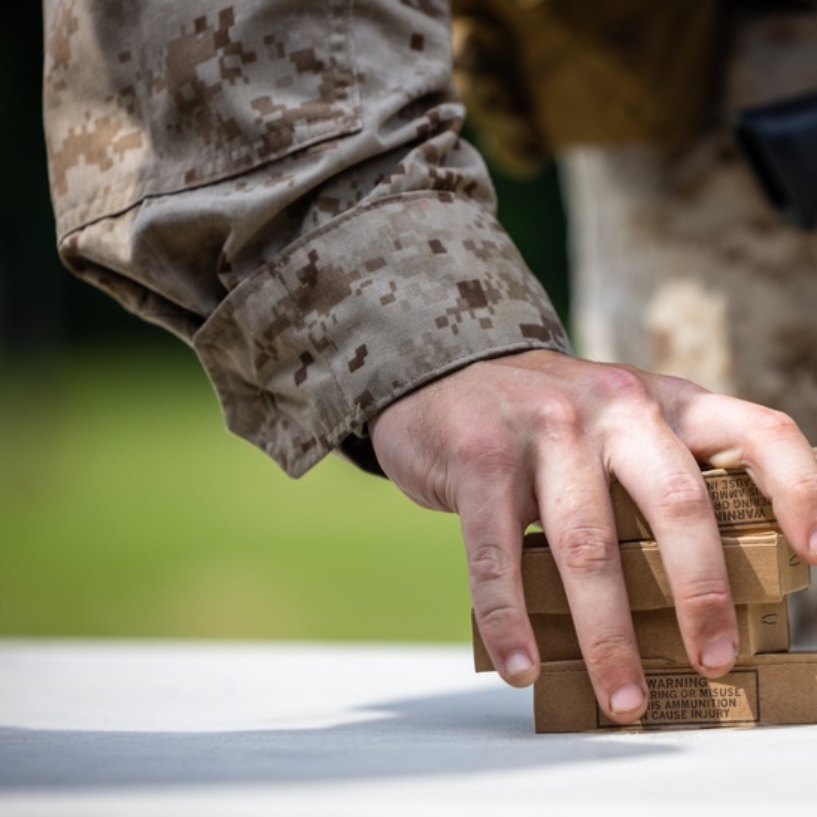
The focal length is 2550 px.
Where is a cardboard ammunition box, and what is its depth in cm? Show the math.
Position in the image: (652, 634)
Edge pixels: (476, 643), (789, 628)
Size in the image = √((789 - 476)² + (643 - 628)²) = 313 px
Real size ≈ 10.9 cm
Distance from the camera = focal length · real size / size in the image = 2550 · 10.9 / 313 = 88.8 cm
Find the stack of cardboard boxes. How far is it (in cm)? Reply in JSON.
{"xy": [656, 619], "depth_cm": 88.0}
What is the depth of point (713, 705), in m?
0.885
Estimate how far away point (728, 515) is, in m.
0.868
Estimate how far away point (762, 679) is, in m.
0.884
